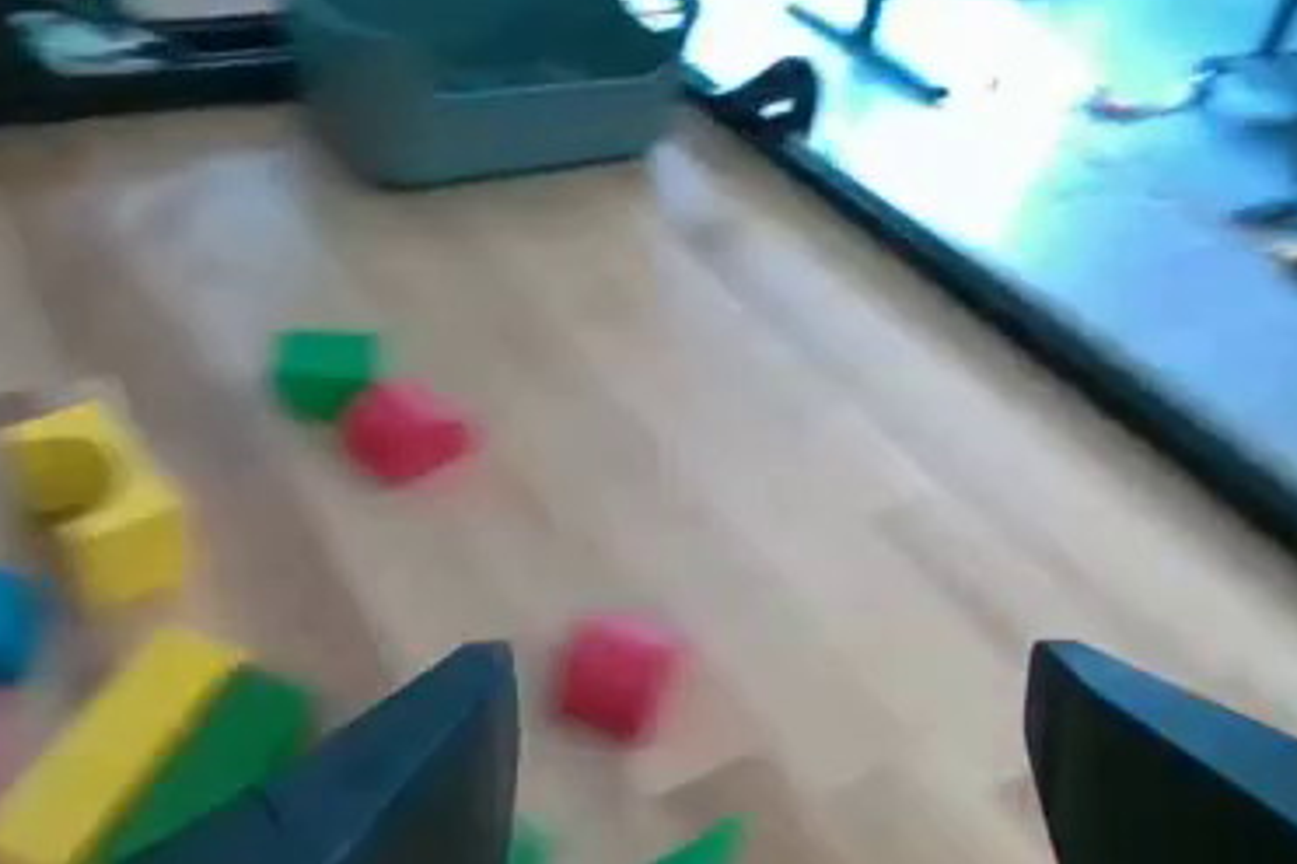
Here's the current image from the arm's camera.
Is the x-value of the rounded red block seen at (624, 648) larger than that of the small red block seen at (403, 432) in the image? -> Yes.
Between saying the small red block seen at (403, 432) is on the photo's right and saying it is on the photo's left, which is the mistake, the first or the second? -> The first.
